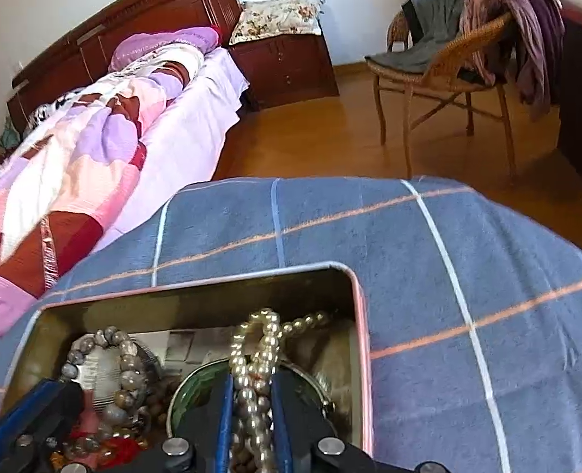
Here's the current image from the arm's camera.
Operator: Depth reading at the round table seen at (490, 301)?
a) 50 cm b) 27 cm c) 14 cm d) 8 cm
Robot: c) 14 cm
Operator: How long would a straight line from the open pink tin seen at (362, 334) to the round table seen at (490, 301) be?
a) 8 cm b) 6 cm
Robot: a) 8 cm
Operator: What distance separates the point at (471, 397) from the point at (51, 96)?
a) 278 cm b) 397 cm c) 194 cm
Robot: a) 278 cm
